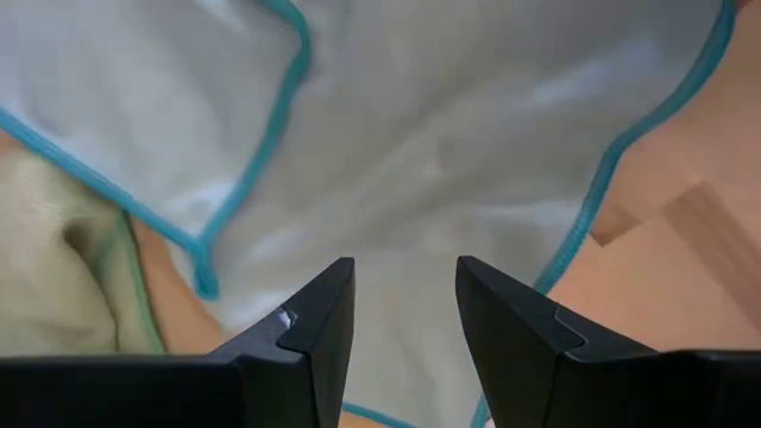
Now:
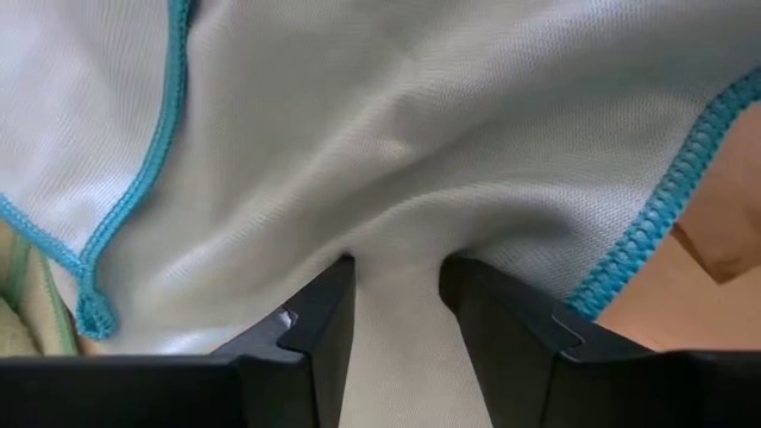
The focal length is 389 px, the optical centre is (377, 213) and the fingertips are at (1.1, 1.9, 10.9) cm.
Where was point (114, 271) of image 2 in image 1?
[221, 251]
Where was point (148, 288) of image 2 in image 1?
[244, 264]
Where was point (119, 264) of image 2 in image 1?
[224, 246]
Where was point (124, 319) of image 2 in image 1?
[228, 286]
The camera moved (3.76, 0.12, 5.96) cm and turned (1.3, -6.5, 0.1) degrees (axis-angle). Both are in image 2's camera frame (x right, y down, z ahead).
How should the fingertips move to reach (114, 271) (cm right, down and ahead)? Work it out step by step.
In image 1: (221, 251)
Lens distortion: small
Corrected for the turn = (221, 251) rotated by (-1.3, 6.5, -0.1) degrees = (270, 259)
Disparity in x = 270 − 114 = 156 px
Pixels from centre = 270 − 377 = -107 px
Depth = (focal length × move right − pixels from centre × move ahead) / disparity = (389 × 3.76 − (-107) × 5.96) / 156 = (1462.64 − (-637.72)) / 156 = 2100.36 / 156 = 13.5 cm
Right of the camera ≈ -9.3 cm
Down from the camera ≈ 2.0 cm
Offset = (right, down, depth) − fingertips = (-9.3, 2.0, 13.5) − (1.1, 1.9, 10.9) = (-10.4, 0.1, 2.6) cm
Between the fingers? no
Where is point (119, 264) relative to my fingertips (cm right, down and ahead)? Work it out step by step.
In image 1: (224, 246)
Lens distortion: small
Corrected for the turn = (224, 246) rotated by (-1.3, 6.5, -0.1) degrees = (273, 254)
Disparity in x = 273 − 119 = 154 px
Pixels from centre = 273 − 377 = -104 px
Depth = (focal length × move right − pixels from centre × move ahead) / disparity = (389 × 3.76 − (-104) × 5.96) / 154 = (1462.64 − (-619.84)) / 154 = 2082.48 / 154 = 13.5 cm
Right of the camera = (x − centre x) × depth / focal length = (119 − 377) × 13.5 / 389 = -9.0 cm
Down from the camera = (y − centre y) × depth / focal length = (264 − 213) × 13.5 / 389 = 1.8 cm
Offset = (right, down, depth) − fingertips = (-9.0, 1.8, 13.5) − (1.1, 1.9, 10.9) = (-10.1, -0.1, 2.6) cm
Between the fingers? no
